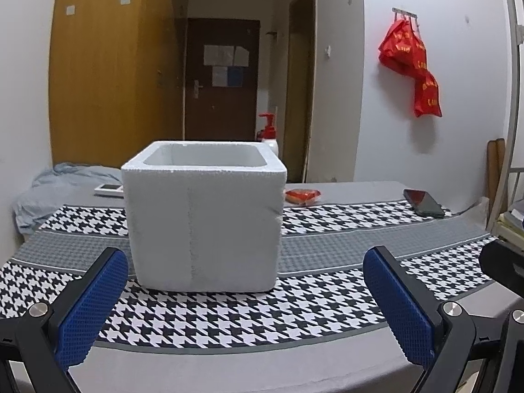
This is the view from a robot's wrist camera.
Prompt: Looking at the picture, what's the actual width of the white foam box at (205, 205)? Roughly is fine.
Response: About 17 cm

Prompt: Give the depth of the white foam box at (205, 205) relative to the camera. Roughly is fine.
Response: About 30 cm

